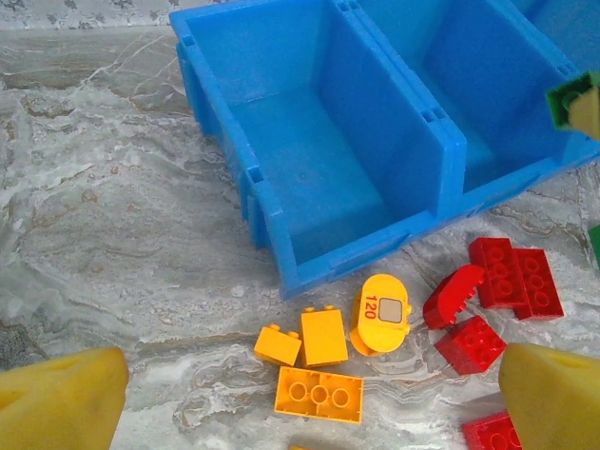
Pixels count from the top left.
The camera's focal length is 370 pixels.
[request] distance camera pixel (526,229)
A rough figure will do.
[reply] 38 cm
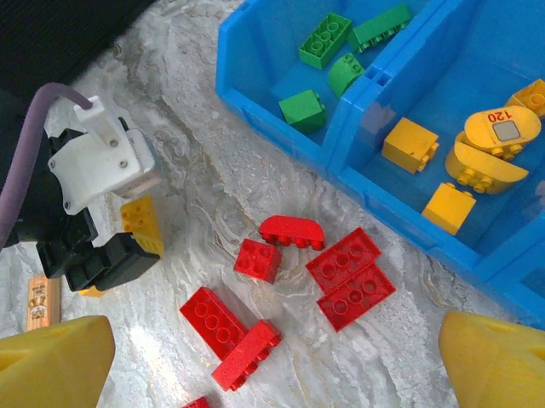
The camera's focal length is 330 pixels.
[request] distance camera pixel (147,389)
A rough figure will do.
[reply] 32 cm
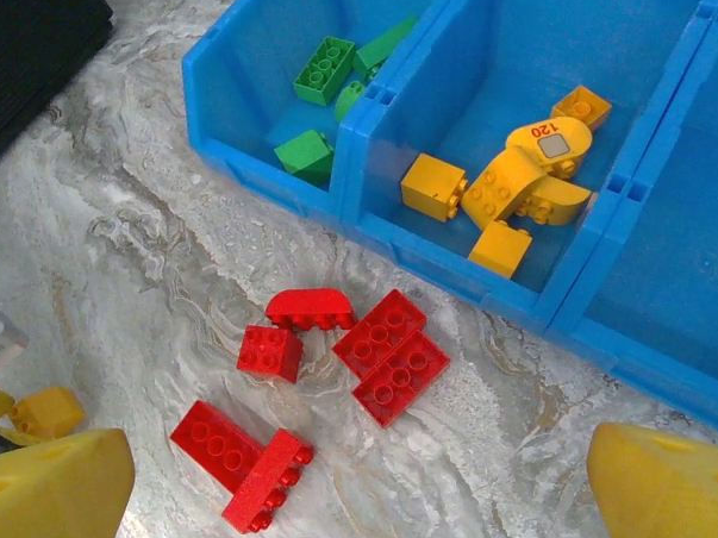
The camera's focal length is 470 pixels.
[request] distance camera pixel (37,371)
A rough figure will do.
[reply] 38 cm
